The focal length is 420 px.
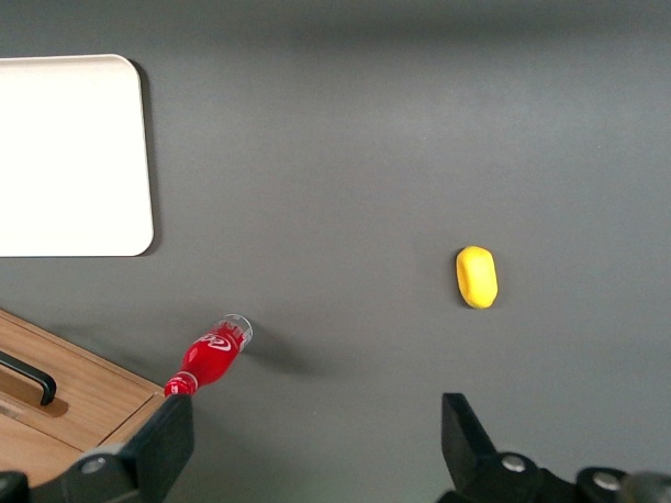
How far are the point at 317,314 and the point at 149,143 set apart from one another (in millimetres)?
328

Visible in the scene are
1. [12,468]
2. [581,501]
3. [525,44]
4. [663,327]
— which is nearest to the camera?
[581,501]

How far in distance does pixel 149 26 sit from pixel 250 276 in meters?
0.35

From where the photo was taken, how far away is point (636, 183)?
1.777 feet

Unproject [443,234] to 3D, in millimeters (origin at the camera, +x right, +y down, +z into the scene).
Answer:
(144, -23, 568)

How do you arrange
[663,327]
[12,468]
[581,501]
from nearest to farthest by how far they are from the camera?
[581,501], [12,468], [663,327]

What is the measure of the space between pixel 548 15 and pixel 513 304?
0.37 meters

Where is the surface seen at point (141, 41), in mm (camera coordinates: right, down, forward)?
(-255, -276, 556)

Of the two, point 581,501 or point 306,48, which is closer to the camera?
point 581,501

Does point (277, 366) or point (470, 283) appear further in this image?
point (277, 366)

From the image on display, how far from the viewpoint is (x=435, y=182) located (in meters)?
0.56

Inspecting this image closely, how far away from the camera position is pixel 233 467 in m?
0.64

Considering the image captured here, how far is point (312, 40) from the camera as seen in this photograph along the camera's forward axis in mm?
542

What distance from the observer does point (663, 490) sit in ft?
0.40

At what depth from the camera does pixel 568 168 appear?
0.54 m

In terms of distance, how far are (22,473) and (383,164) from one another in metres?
0.51

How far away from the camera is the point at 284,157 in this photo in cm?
56.6

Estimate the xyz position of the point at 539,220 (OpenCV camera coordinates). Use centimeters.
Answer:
(27.1, -4.1, 55.6)

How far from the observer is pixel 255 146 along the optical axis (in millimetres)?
567

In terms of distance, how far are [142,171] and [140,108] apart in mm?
84

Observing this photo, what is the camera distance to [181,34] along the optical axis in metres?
0.55

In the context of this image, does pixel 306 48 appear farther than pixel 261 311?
No

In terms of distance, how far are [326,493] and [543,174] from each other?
55.8 centimetres
